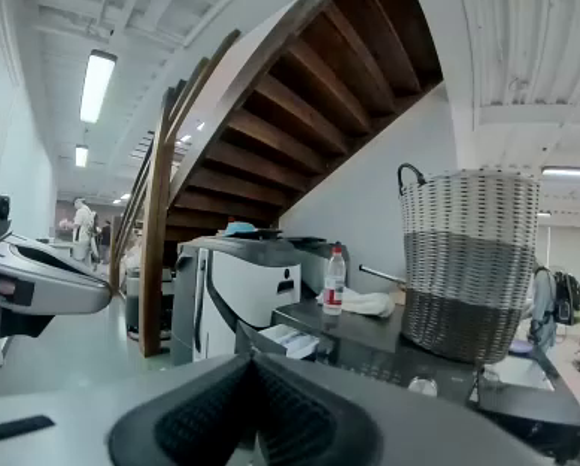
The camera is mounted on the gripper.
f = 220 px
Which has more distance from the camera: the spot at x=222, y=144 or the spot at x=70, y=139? The spot at x=70, y=139
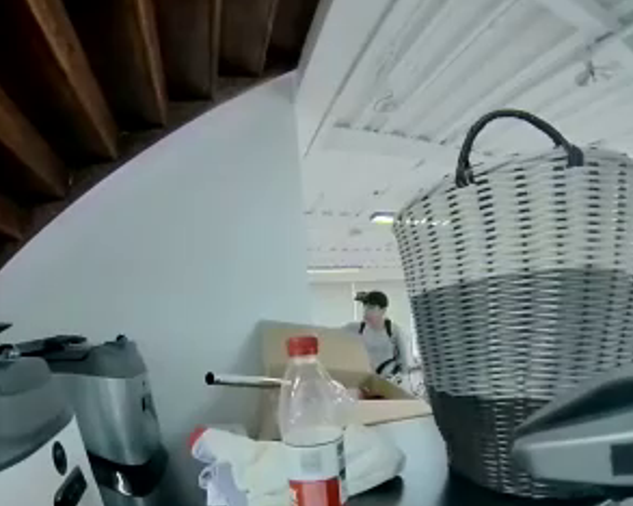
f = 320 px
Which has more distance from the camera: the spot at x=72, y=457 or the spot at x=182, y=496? The spot at x=182, y=496
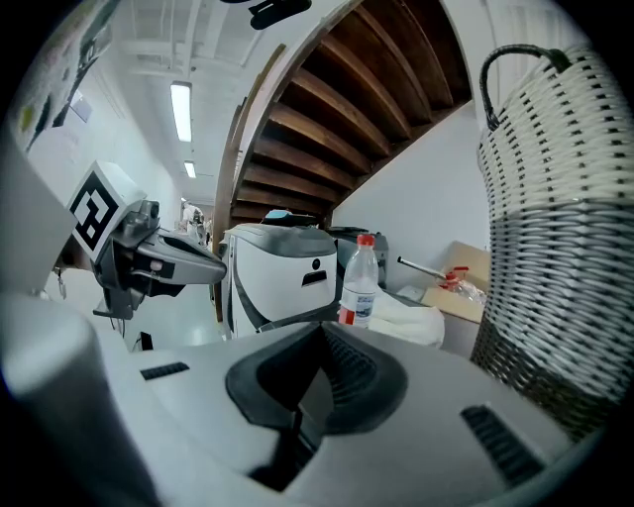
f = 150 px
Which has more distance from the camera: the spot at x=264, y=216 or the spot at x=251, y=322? The spot at x=264, y=216
